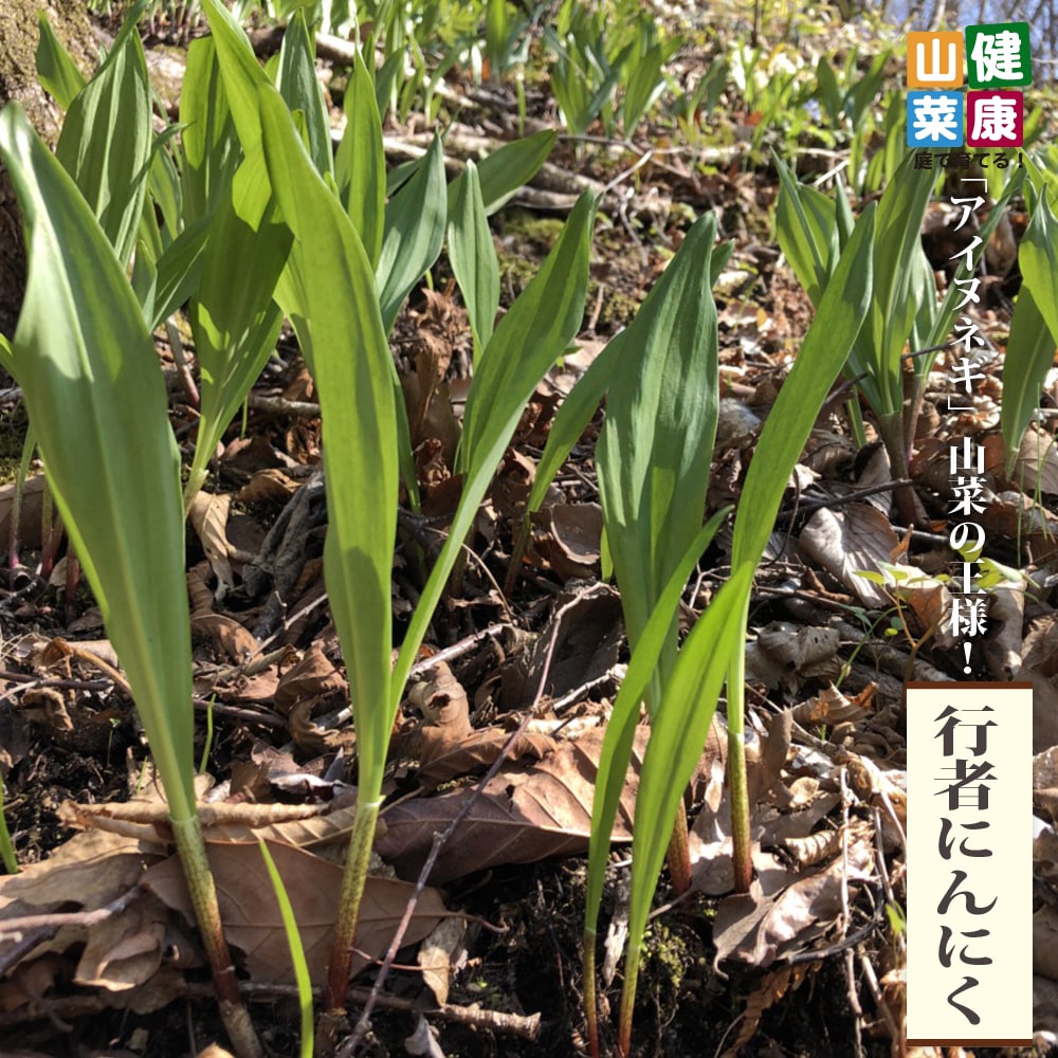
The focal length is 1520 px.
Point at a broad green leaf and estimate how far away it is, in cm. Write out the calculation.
Location: (350, 419)
Opposite edges: (271, 91), (377, 795)
Size in pixels = sqrt((377 - 271)**2 + (795 - 91)**2) = 712 px
Real size ~ 15.9 cm
Depth = focal length * real size / size in pixels = 1520 * 15.9 / 712 = 33.9 cm
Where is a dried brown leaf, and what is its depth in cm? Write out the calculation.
Location: (306, 904)
Opposite edges: (143, 882), (433, 927)
Size in pixels = sqrt((433 - 143)**2 + (927 - 882)**2) = 293 px
Real size ~ 7.8 cm
Depth = focal length * real size / size in pixels = 1520 * 7.8 / 293 = 40.5 cm
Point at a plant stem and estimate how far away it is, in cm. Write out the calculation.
Location: (739, 765)
Opposite edges: (741, 892), (747, 604)
Size in pixels = sqrt((747 - 741)**2 + (892 - 604)**2) = 288 px
Real size ~ 7.7 cm
Depth = focal length * real size / size in pixels = 1520 * 7.7 / 288 = 40.6 cm
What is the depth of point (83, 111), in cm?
50.5
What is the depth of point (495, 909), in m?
0.426
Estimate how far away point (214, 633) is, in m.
0.526
